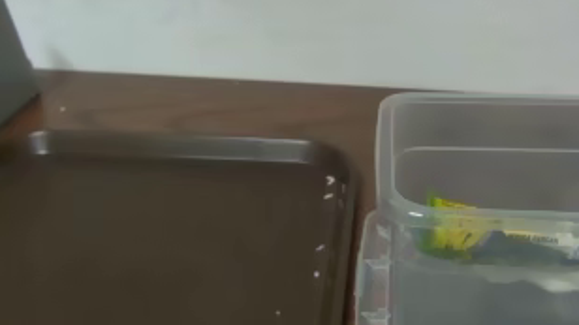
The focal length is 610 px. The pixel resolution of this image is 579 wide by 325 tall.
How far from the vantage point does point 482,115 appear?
0.35m

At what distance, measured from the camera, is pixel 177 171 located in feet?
1.58

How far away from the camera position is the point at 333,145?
1.615ft

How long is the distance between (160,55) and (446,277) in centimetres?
45.9

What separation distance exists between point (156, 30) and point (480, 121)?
0.40 metres

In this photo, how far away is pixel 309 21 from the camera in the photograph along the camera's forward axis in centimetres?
60.4

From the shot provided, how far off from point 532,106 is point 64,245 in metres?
0.30

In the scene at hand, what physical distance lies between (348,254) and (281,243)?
4.7 centimetres

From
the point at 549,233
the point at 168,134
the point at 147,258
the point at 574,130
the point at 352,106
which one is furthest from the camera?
the point at 352,106

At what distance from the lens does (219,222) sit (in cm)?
42.1

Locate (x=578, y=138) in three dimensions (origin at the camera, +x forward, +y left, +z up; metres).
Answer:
(0.348, -0.171, 0.014)

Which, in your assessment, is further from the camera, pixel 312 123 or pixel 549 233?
pixel 312 123

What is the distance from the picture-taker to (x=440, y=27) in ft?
1.90

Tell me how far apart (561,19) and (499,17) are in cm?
5.7

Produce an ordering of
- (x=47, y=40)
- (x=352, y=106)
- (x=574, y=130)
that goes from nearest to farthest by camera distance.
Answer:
1. (x=574, y=130)
2. (x=352, y=106)
3. (x=47, y=40)

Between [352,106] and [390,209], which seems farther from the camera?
[352,106]

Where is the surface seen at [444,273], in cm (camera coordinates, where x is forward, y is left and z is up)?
(27.8, -7.2, -5.2)

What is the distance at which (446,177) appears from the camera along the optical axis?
14.46 inches

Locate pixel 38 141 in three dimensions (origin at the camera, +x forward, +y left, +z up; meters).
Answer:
(0.523, 0.207, 0.017)

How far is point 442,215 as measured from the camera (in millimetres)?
265

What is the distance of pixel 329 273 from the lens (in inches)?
14.47

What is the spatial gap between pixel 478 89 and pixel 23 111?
1.445 ft

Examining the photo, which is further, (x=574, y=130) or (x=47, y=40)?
(x=47, y=40)
